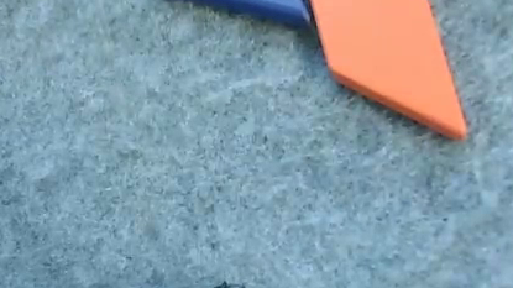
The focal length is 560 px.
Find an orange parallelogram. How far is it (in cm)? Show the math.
Location: (370, 3)
Opposite edges: (321, 44), (430, 11)
Size in the image = sqrt((430 - 321)^2 + (44 - 11)^2) = 114 px
Real size: about 2.5 cm
Depth = focal length * real size / size in the image = 560 * 2.5 / 114 = 12.3 cm
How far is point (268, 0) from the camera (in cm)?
13.4
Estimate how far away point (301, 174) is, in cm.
13.9
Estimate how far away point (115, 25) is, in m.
0.157
